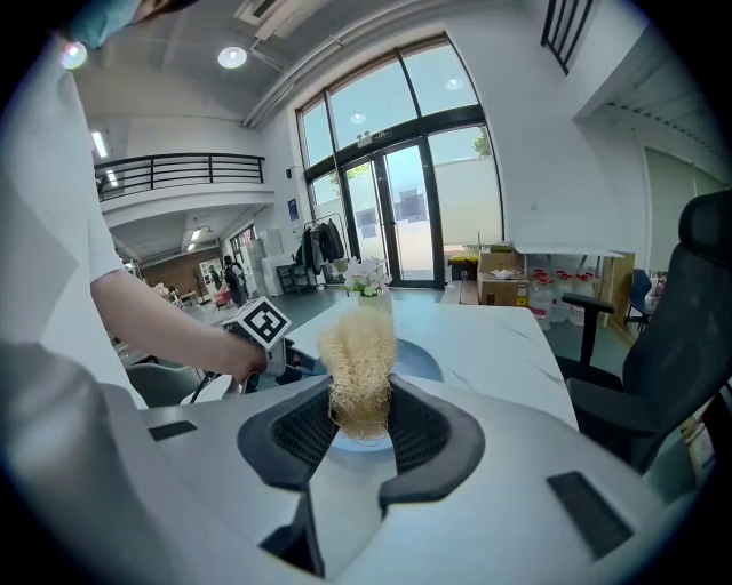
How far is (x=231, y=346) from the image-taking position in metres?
0.201

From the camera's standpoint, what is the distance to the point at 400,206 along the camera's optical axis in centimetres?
260.1

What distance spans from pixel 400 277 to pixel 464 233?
125.7 centimetres

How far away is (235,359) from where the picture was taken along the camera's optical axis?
20.0cm

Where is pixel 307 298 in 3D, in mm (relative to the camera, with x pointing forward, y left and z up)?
(3393, 1126, -210)

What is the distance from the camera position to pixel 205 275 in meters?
4.713

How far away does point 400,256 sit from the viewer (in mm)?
2898

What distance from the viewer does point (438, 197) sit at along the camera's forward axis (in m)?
2.269

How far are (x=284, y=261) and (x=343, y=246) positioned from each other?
5.524 ft

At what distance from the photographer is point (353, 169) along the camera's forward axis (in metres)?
2.776

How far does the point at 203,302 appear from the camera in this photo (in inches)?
181.80

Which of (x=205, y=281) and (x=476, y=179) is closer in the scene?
(x=476, y=179)

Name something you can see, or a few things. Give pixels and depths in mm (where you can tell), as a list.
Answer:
- plate (418, 359): 302 mm
- sponge (359, 367)

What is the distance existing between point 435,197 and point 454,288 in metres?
1.387

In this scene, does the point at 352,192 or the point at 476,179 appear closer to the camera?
the point at 476,179

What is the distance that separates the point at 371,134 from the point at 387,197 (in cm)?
114.3

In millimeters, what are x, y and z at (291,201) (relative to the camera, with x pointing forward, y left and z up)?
(3434, 1588, 1926)

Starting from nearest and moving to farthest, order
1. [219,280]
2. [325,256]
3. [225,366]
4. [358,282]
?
[225,366]
[358,282]
[325,256]
[219,280]
